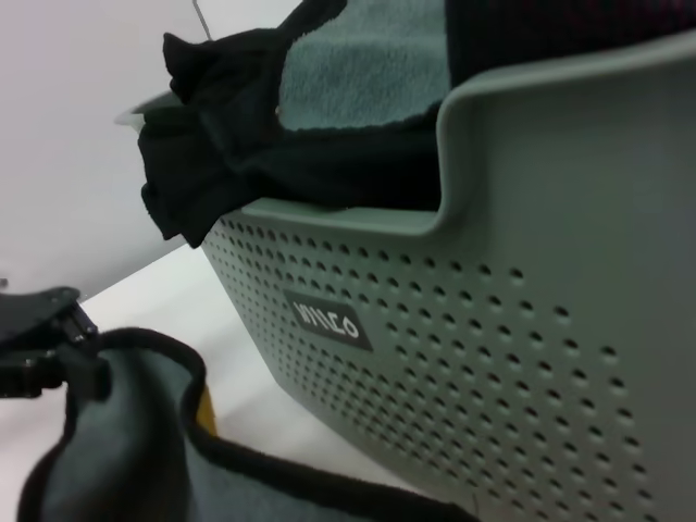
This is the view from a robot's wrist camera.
Is the point at (317, 273) nearer to the point the photo was taken from than the point at (144, 287)?
Answer: Yep
Depth of the point at (52, 173) from the viewer?
Answer: Approximately 0.712 meters
Quick sanity check: the point at (517, 380) more than 0.2 meters out from the camera?
Answer: Yep
What's the distance from my viewpoint to the point at (289, 450)?
Answer: Approximately 0.432 meters
What depth does the camera see the point at (651, 338) at?
Answer: Approximately 0.199 meters
